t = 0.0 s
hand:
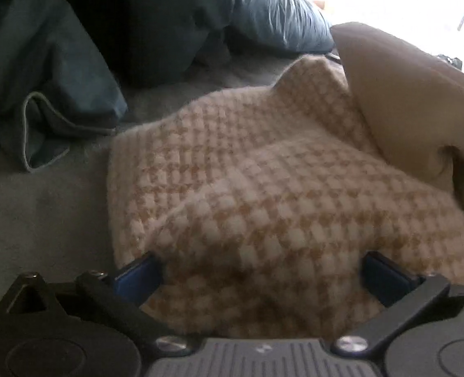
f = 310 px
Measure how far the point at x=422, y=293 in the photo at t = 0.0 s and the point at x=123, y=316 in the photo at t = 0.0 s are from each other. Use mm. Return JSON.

{"value_mm": 83}

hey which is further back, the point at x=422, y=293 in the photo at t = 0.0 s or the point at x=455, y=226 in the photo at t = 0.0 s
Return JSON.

{"value": "point at x=455, y=226 in the photo at t = 0.0 s"}

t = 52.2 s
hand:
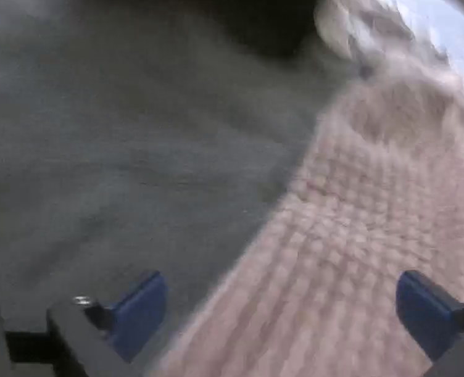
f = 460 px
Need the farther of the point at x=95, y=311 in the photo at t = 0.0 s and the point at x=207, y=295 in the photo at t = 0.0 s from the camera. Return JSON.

{"value": "point at x=207, y=295 in the photo at t = 0.0 s"}

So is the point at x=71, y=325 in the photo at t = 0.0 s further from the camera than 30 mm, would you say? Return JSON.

{"value": true}

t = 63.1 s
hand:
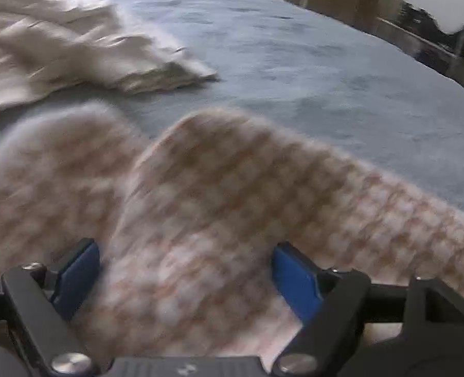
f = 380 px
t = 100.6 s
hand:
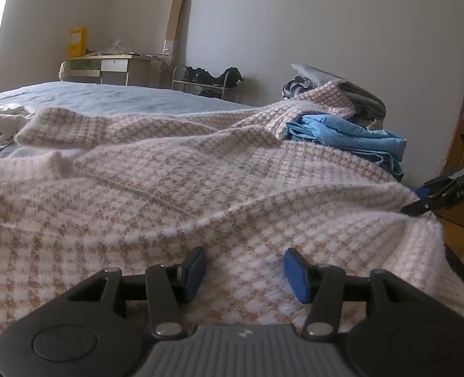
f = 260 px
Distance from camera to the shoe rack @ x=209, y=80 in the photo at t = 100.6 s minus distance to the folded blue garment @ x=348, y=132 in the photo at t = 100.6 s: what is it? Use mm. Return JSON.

{"value_mm": 1527}

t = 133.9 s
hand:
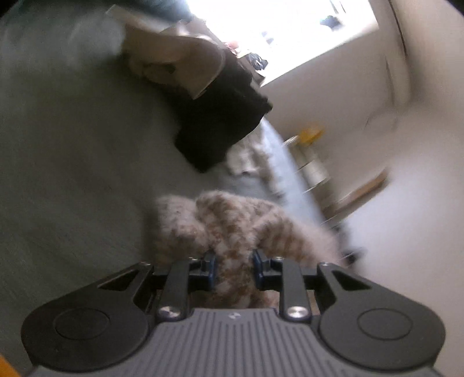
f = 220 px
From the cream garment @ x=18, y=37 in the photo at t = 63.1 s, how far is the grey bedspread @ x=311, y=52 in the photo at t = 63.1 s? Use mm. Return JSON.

{"value_mm": 387}

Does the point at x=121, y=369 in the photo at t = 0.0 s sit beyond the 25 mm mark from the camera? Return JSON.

{"value": true}

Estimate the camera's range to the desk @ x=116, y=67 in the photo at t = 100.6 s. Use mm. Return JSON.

{"value_mm": 1707}

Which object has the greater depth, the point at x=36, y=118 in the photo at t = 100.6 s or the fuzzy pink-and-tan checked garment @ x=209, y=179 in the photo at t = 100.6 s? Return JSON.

{"value": "point at x=36, y=118 in the photo at t = 100.6 s"}

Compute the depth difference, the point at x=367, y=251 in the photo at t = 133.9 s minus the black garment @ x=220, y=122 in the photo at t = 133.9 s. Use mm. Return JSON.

{"value_mm": 1573}

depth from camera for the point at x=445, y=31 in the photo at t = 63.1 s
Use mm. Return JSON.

{"value_mm": 1575}

